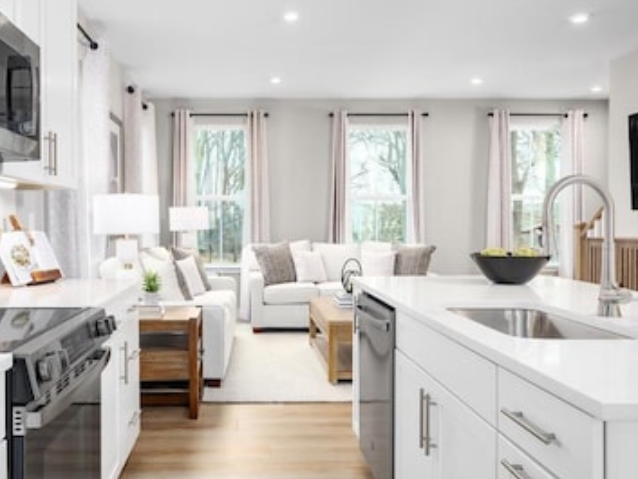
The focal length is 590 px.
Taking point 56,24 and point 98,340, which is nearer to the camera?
point 98,340

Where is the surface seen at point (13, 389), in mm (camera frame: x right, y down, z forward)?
(-636, 312, 1165)

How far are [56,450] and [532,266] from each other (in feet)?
6.48

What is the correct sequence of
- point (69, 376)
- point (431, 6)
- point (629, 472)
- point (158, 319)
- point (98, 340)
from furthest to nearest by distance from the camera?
point (431, 6) > point (158, 319) > point (98, 340) > point (69, 376) > point (629, 472)

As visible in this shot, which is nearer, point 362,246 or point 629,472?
point 629,472

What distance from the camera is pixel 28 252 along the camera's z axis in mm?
2593

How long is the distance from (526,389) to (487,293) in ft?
3.80

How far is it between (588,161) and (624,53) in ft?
7.36

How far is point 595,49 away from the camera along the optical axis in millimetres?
5570

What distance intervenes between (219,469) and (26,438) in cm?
166

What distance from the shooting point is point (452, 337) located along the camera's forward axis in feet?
5.19

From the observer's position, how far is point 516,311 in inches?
83.5

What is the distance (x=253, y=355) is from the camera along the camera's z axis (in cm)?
500

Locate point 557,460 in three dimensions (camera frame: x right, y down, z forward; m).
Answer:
(0.41, 0.39, 1.10)

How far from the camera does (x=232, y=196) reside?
7246 millimetres

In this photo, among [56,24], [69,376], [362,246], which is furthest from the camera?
[362,246]

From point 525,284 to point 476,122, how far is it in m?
5.37

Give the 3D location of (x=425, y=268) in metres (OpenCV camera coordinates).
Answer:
(1.12, 0.31, 6.49)

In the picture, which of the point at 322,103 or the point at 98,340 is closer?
the point at 98,340

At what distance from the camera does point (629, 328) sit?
158 centimetres

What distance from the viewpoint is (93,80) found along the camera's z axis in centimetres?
407

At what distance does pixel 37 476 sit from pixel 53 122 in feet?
4.83

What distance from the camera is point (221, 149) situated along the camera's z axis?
7198mm
